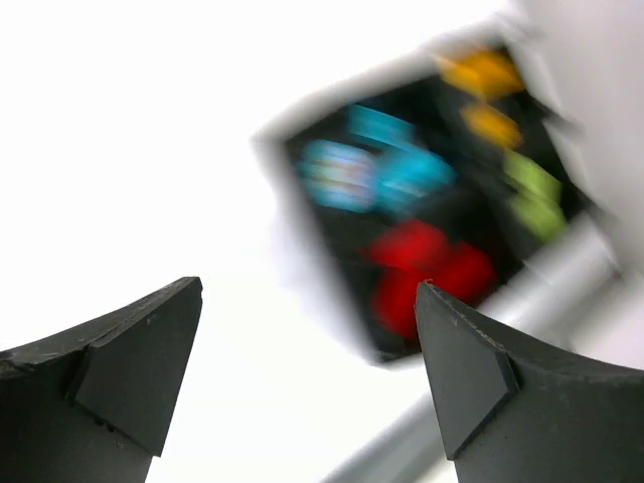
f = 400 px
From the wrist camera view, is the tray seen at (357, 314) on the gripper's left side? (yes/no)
no
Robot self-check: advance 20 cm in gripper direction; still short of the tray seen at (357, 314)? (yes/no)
no
